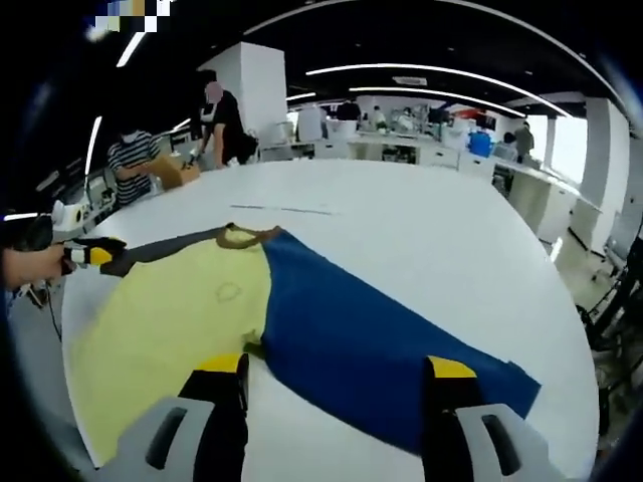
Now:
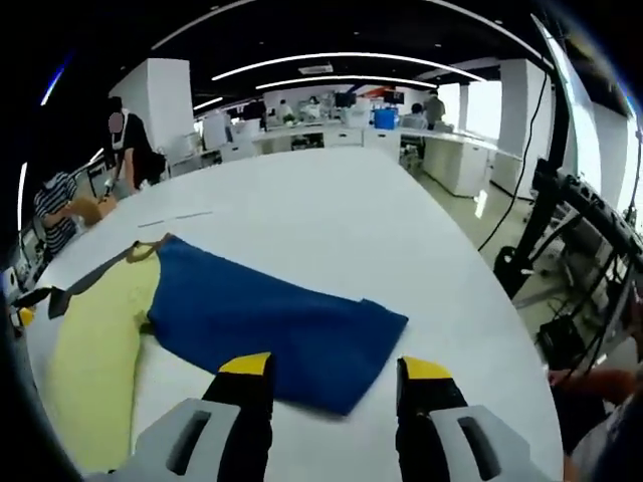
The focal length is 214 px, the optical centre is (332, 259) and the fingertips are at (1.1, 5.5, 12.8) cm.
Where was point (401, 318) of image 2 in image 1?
[535, 385]
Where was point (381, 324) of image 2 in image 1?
[522, 389]
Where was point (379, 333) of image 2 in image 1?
[515, 398]
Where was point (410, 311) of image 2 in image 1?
[538, 378]
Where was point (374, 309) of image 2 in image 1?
[518, 374]
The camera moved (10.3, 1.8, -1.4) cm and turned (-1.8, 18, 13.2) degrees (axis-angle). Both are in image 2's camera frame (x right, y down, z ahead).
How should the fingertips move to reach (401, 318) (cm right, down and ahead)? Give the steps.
Same point in image 1: (535, 385)
Lens distortion: too large to triangulate
Depth by eye ≈ 16.7 cm
Right of the camera ≈ 5.8 cm
Down from the camera ≈ 5.0 cm
From the fingertips = (right, down, depth) − fingertips = (5.8, 5.0, 16.7) − (1.1, 5.5, 12.8) = (4.7, -0.5, 3.9) cm
Between the fingers? no
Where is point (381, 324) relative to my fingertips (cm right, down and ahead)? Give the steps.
Same point in image 1: (522, 389)
Lens distortion: too large to triangulate
Depth by eye ≈ 16.4 cm
Right of the camera ≈ 4.0 cm
Down from the camera ≈ 5.3 cm
From the fingertips = (right, down, depth) − fingertips = (4.0, 5.3, 16.4) − (1.1, 5.5, 12.8) = (2.9, -0.2, 3.6) cm
Between the fingers? no
